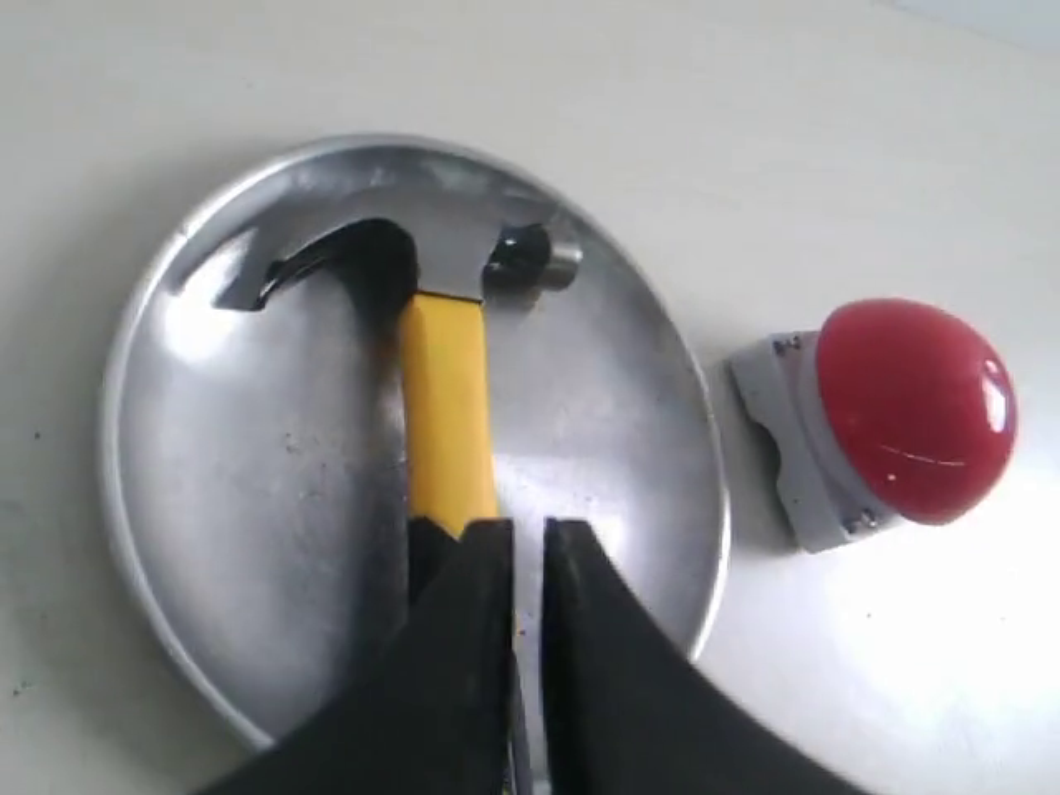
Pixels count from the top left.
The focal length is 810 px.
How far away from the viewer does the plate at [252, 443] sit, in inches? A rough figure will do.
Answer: About 9 in.
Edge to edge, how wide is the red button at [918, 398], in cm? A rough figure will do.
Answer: I'd say 6 cm.
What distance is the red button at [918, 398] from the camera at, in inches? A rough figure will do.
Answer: That's 11 in.
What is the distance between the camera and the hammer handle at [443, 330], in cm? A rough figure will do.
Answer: 24 cm, roughly.
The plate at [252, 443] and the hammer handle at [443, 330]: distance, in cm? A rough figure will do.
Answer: That's roughly 6 cm.
